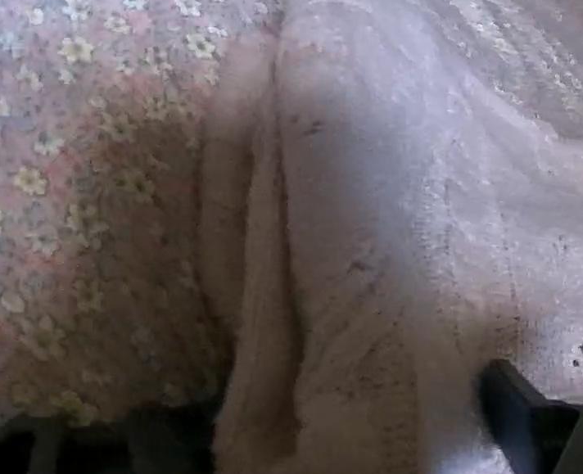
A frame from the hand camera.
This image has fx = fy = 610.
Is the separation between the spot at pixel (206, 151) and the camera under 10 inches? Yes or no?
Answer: yes
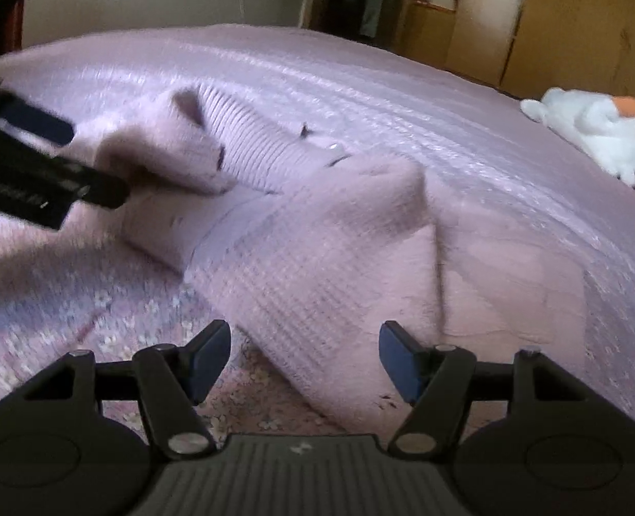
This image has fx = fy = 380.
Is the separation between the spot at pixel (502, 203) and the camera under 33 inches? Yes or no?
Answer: yes
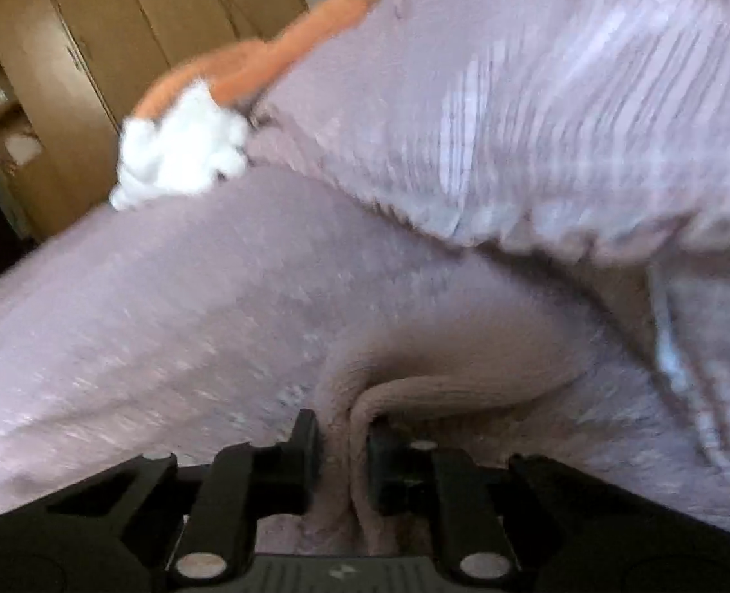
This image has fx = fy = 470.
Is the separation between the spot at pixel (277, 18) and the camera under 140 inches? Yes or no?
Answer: yes
